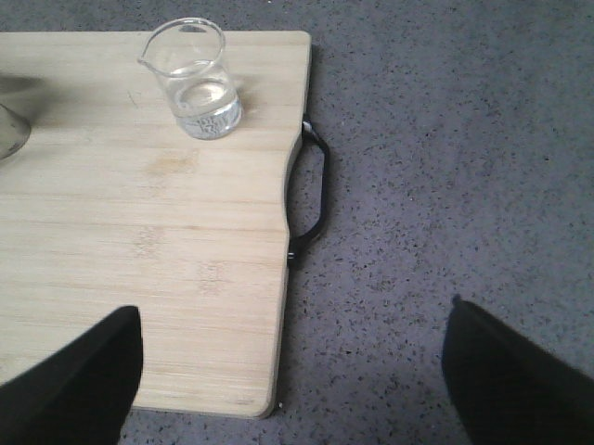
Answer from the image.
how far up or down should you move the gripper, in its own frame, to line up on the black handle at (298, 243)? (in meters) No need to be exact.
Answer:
Shift 0.04 m down.
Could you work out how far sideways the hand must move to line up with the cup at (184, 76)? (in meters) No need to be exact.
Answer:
Estimate: 0.06 m left.
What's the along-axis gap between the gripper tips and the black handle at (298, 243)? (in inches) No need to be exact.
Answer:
6 in.
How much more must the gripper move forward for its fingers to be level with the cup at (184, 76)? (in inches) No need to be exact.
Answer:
About 7 in.
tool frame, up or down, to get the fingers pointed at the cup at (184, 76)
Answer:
Shift up.
